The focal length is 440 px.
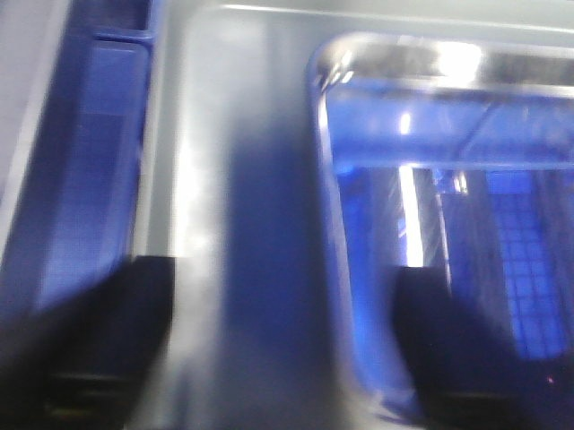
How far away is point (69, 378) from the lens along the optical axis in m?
0.080

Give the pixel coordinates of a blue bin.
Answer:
(81,178)

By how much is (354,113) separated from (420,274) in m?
0.163

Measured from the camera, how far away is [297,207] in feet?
0.734

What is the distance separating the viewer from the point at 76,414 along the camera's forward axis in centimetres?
8.3

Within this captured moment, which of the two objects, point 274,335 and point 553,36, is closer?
point 274,335

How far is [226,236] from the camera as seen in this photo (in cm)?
21.4

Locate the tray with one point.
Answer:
(430, 162)

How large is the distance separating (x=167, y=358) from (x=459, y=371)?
0.458 feet

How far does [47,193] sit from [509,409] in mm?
181

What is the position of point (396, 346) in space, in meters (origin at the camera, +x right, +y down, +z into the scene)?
(0.032, 0.040, 0.118)

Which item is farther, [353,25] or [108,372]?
[353,25]

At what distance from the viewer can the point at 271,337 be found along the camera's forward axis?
203mm

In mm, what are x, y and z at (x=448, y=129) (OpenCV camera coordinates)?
(104, -39, 267)

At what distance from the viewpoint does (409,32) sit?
0.270 metres

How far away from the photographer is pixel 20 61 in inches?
7.63

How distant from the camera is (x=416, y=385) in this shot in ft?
0.317

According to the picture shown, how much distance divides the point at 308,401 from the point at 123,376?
0.125 metres
